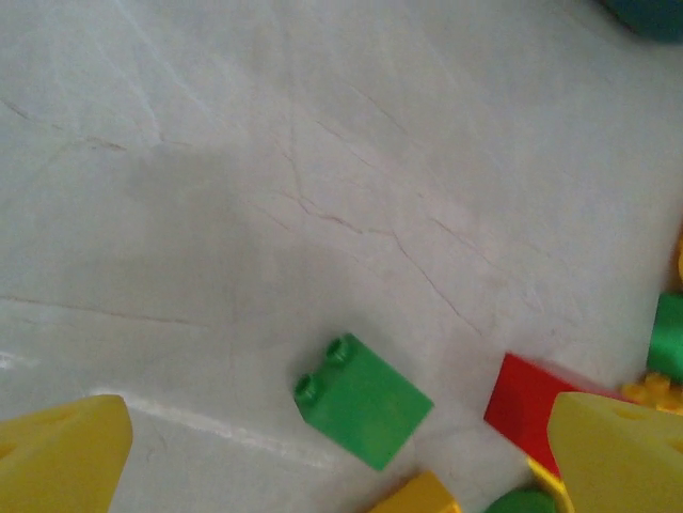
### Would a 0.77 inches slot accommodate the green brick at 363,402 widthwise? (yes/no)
no

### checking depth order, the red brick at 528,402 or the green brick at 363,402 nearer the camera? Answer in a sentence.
Checking the red brick at 528,402 against the green brick at 363,402, the one with less depth is the green brick.

